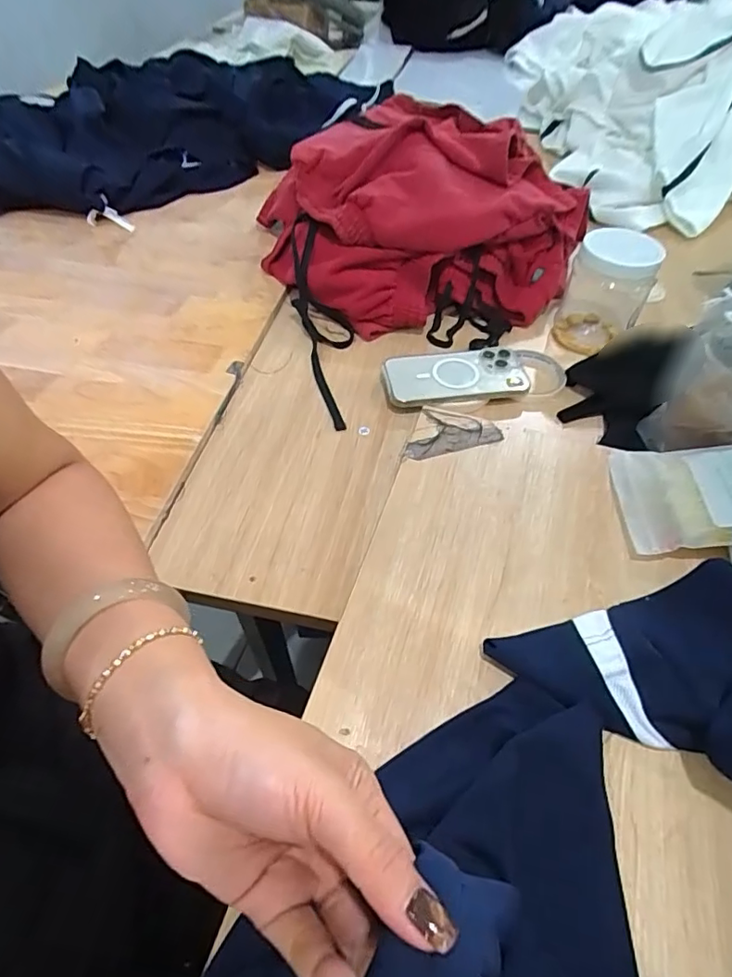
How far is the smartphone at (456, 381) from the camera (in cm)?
61.7
